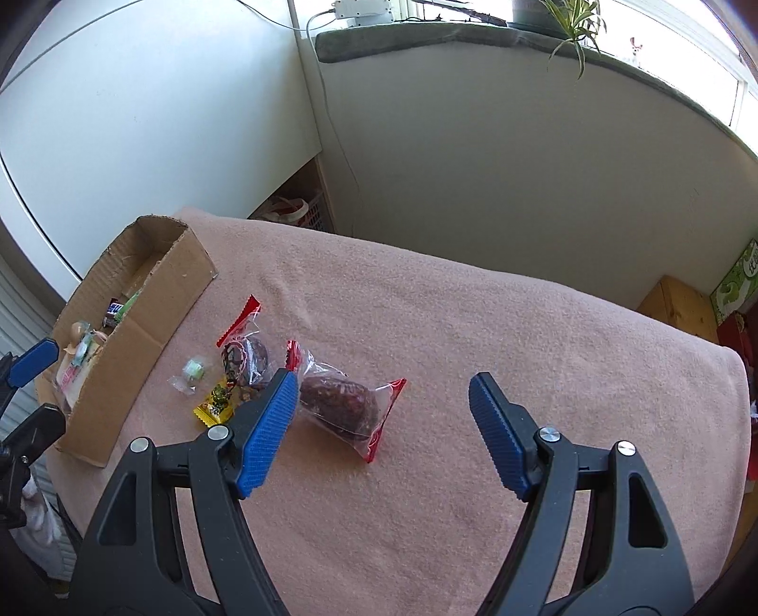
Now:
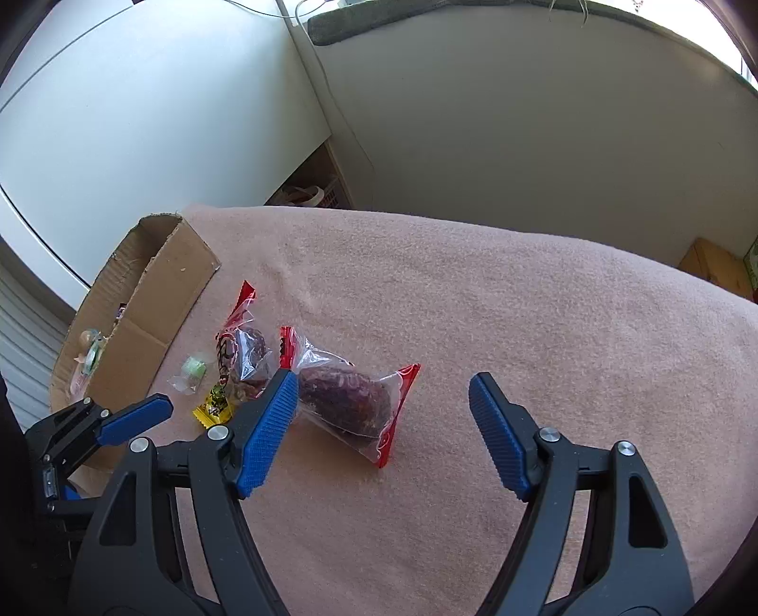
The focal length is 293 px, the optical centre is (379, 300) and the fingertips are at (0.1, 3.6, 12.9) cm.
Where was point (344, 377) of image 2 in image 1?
[345, 386]
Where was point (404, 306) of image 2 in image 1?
[390, 329]
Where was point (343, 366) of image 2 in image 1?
[341, 376]
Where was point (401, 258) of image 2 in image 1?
[389, 287]
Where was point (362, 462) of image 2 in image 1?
[352, 458]
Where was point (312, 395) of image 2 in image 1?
[316, 399]
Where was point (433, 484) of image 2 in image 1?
[412, 477]
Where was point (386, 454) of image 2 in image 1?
[374, 451]
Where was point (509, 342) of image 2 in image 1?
[477, 365]
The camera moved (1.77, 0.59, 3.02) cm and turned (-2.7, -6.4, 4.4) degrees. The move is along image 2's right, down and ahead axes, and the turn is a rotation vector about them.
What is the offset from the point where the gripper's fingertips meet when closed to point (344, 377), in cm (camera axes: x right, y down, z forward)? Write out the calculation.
Same point in image 1: (345, 386)
Lens distortion: small
Without the rotation = (345, 386) rotated by (2.7, 6.4, -4.4) degrees = (384, 372)
Shift in x = 384 - 344 = 40 px
Pixels from centre = 384 - 379 = 5 px
Depth = (focal length * move right - pixels from centre * move ahead) / shift = (293 * 1.77 - 5 * 3.02) / 40 = (518.61 - 15.1) / 40 = 503.51 / 40 = 12.6 cm
Right of the camera = (x - centre x) * depth / focal length = (344 - 379) * 12.6 / 293 = -1.5 cm
Down from the camera = (y - centre y) * depth / focal length = (377 - 300) * 12.6 / 293 = 3.3 cm
From the fingertips = (right, down, depth) - fingertips = (-1.5, 3.3, 12.6) - (0.1, 3.6, 12.9) = (-1.6, -0.3, -0.3) cm
Would the fingertips close on that exact spot? yes
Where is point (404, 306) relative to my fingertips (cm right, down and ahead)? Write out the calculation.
Same point in image 1: (390, 329)
Lens distortion: small
Without the rotation = (390, 329) rotated by (2.7, 6.4, -4.4) degrees = (425, 313)
Shift in x = 425 - 404 = 21 px
Pixels from centre = 425 - 379 = 46 px
Depth = (focal length * move right - pixels from centre * move ahead) / shift = (293 * 1.77 - 46 * 3.02) / 21 = (518.61 - 138.92) / 21 = 379.69 / 21 = 18.1 cm
Right of the camera = (x - centre x) * depth / focal length = (404 - 379) * 18.1 / 293 = 1.5 cm
Down from the camera = (y - centre y) * depth / focal length = (306 - 300) * 18.1 / 293 = 0.4 cm
From the fingertips = (right, down, depth) - fingertips = (1.5, 0.4, 18.1) - (0.1, 3.6, 12.9) = (1.4, -3.2, 5.2) cm
Would the fingertips close on that exact spot? no
